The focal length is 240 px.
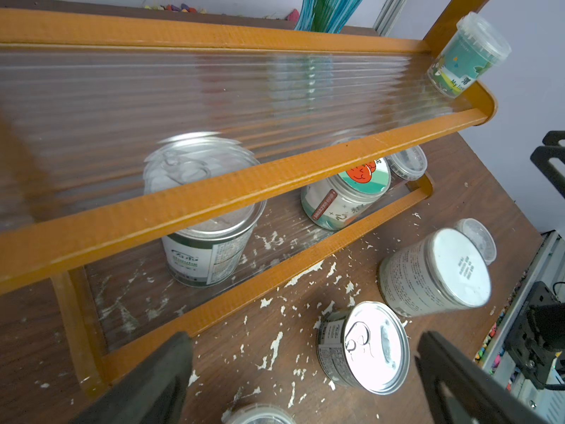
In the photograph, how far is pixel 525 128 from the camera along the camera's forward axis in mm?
504

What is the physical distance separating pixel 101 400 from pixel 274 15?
26.67 inches

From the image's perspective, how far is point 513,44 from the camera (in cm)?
47.7

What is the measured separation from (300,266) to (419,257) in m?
0.137

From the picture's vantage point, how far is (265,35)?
0.686 ft

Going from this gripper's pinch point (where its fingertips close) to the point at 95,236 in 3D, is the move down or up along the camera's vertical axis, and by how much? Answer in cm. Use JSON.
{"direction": "up", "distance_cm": 4.0}

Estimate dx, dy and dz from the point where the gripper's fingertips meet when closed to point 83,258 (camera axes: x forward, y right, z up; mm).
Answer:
(9, -89, 31)

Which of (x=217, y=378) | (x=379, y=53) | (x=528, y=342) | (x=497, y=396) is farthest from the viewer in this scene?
(x=528, y=342)

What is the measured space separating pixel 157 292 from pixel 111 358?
5.8cm

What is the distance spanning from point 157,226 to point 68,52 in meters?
0.119

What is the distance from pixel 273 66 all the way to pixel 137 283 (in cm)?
22.7

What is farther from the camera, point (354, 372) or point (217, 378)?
point (217, 378)

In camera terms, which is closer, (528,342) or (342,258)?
(342,258)

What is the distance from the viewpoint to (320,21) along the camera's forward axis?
309mm

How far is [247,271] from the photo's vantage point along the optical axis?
0.275 m

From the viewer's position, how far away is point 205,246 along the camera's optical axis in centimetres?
15.0

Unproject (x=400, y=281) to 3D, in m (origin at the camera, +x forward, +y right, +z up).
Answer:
(0.282, 0.146, -0.080)

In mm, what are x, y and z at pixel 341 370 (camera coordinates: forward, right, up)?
(222, 56, -140)

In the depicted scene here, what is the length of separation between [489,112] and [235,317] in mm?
399

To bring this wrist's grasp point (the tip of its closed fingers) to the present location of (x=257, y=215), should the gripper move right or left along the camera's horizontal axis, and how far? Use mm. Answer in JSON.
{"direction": "left", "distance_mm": 24}

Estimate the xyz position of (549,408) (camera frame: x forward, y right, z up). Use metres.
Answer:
(0.314, 0.387, -0.267)

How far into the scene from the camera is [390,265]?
30.6cm

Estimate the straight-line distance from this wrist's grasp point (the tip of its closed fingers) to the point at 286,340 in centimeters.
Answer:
18.2

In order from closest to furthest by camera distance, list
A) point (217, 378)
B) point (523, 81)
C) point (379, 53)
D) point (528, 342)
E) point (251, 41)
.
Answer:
1. point (251, 41)
2. point (217, 378)
3. point (379, 53)
4. point (528, 342)
5. point (523, 81)

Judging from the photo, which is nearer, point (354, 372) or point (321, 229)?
point (354, 372)

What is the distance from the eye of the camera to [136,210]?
11.6 cm

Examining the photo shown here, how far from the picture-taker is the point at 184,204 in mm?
123
